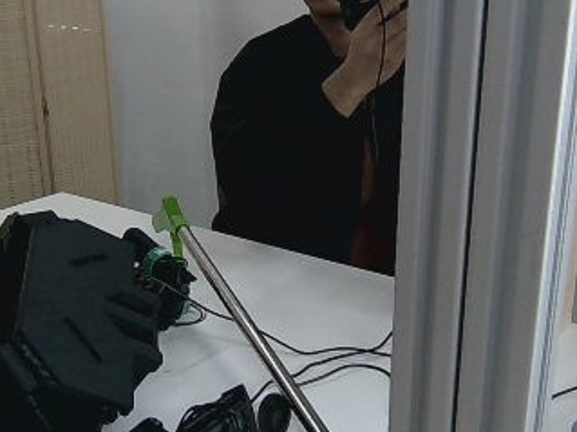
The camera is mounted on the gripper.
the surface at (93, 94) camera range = 100 in
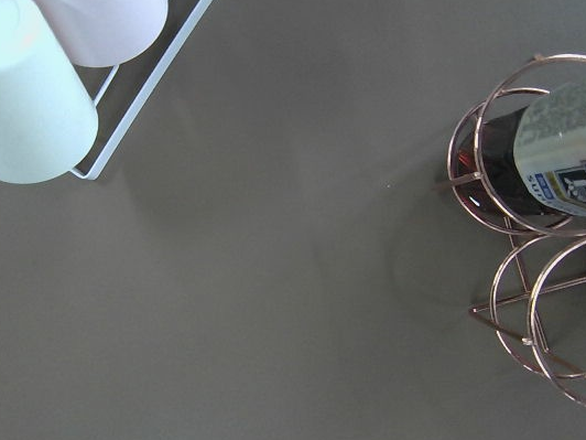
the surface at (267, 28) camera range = 14 in
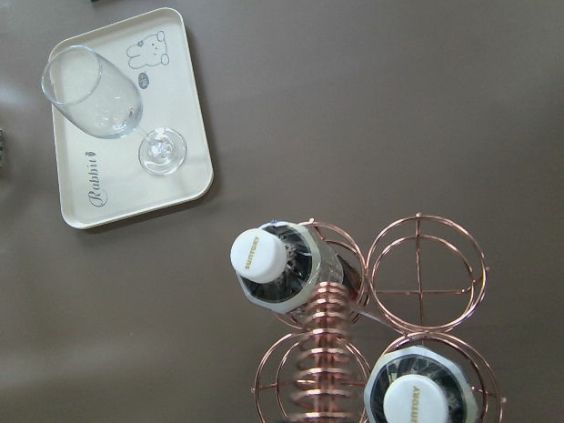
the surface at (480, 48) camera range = 21 in
